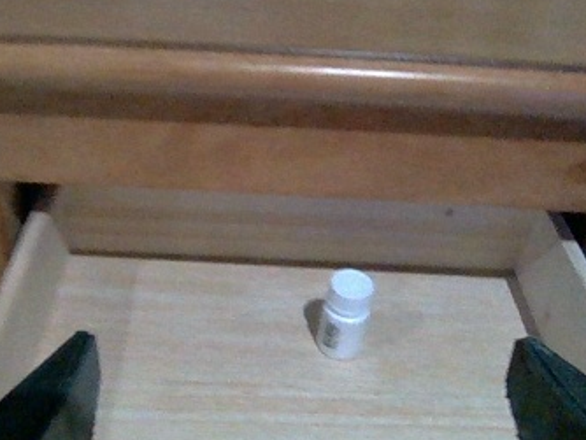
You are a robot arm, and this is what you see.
Looking down the gripper's axis, the fingertips are behind the bottle at (344, 312) by 249 mm.
Along where the gripper points, the separation between its tips and the drawer at (32, 312) is 254 mm.
The left/right gap between the gripper fingers and the drawer at (32, 312) measures 132 mm left.
The bottle at (344, 312) is positioned to the gripper's right.
